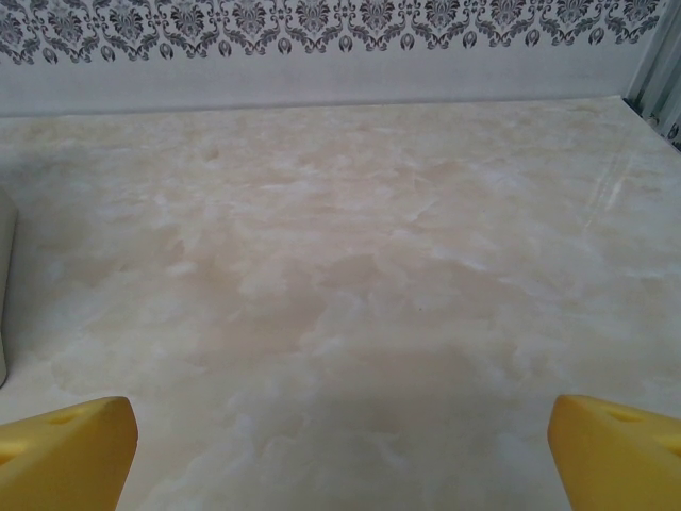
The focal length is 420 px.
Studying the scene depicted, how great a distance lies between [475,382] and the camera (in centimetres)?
19.3

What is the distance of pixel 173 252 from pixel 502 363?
201mm

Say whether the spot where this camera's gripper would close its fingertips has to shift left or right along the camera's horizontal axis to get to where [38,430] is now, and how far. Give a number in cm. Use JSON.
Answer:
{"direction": "left", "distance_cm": 5.4}

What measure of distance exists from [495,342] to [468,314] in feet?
0.066

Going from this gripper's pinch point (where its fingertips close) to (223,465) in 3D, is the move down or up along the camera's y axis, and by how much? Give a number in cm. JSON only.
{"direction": "down", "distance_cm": 4.9}

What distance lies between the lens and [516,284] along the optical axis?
0.234 metres

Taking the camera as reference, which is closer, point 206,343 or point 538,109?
point 206,343

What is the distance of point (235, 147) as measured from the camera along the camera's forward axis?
35.3 cm

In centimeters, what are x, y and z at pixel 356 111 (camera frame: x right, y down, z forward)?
(1.5, -13.9, 39.2)

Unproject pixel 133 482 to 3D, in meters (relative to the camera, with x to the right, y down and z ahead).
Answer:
(-0.084, 0.090, 0.168)

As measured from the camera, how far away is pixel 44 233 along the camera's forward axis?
28.2 centimetres

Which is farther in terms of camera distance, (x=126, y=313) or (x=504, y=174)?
(x=504, y=174)

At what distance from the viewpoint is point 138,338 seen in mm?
219

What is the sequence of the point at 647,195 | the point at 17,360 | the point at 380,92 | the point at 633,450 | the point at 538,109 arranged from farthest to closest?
the point at 380,92 → the point at 538,109 → the point at 647,195 → the point at 17,360 → the point at 633,450

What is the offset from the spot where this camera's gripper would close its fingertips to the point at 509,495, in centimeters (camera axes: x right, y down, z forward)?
(6.4, 5.5, 6.6)

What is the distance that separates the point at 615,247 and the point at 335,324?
17.8 centimetres

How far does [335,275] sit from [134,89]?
0.341 meters

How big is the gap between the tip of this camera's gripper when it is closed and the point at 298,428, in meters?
0.097

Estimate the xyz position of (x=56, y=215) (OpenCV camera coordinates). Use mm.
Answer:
(-203, -32, 296)

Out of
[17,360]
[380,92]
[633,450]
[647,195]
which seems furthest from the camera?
[380,92]

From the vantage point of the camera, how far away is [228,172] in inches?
12.82

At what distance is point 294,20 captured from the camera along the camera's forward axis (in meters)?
0.393

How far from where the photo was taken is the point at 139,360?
0.208 metres

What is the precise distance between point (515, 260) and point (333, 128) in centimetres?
20.2

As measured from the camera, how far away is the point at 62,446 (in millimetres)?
70

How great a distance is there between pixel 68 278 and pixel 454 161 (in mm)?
279

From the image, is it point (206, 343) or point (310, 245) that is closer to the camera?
point (206, 343)
